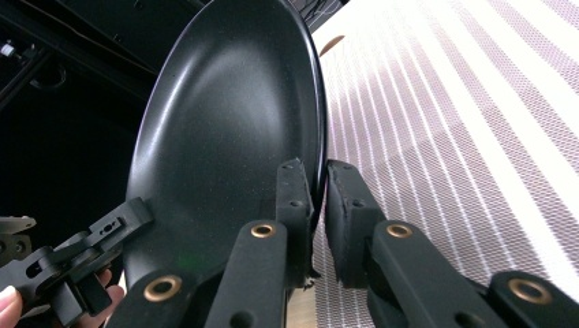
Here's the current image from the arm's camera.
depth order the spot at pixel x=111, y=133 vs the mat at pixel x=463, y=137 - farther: The spot at pixel x=111, y=133.
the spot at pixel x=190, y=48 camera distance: 23.8 centimetres.
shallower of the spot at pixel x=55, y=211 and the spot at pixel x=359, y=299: The spot at pixel x=359, y=299.
